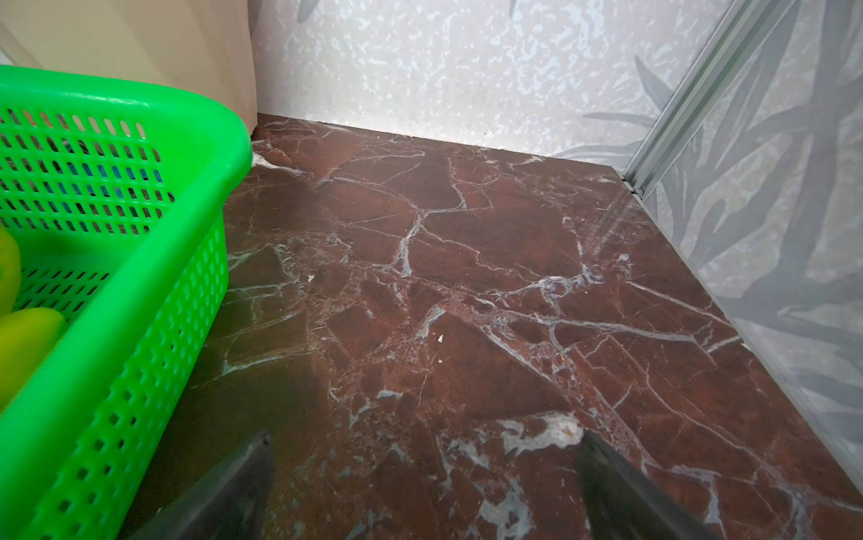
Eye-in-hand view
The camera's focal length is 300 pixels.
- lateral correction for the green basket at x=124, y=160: left
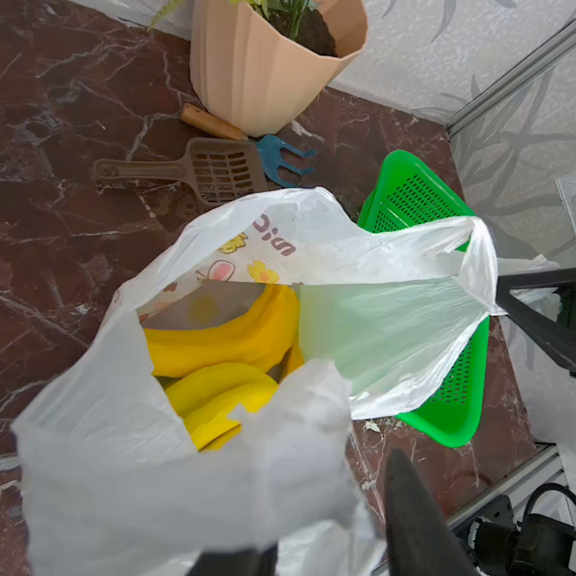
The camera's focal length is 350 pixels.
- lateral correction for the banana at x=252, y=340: left
